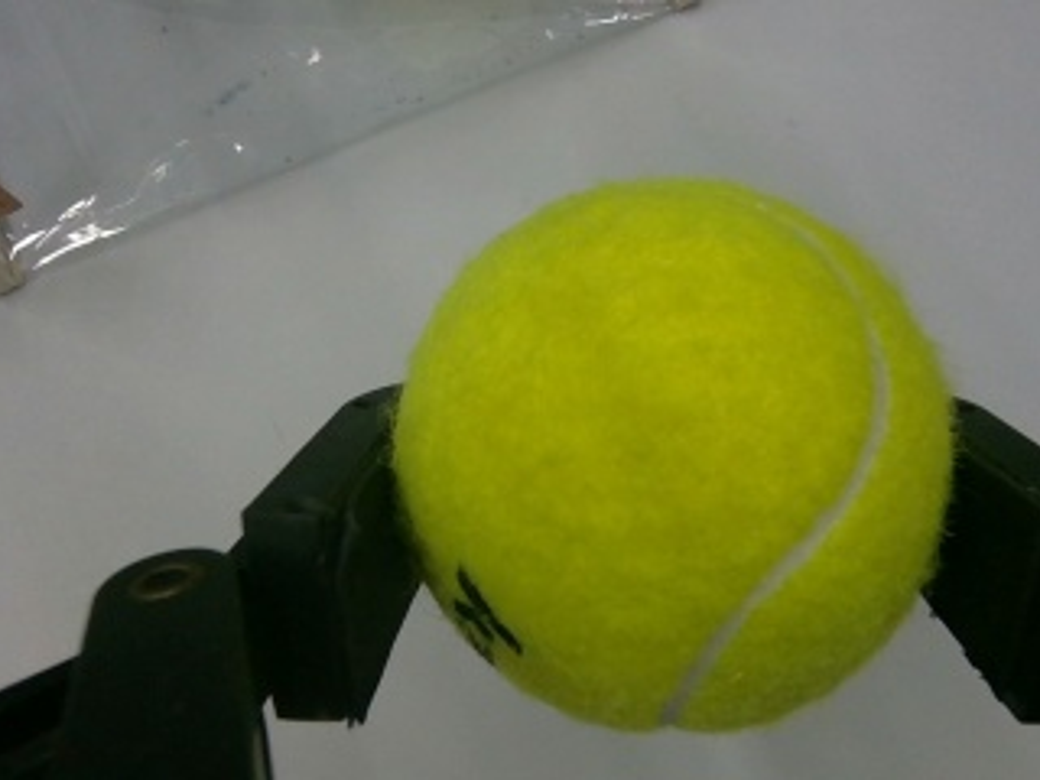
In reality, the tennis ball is 0.058 m wide.
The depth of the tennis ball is 0.062 m.
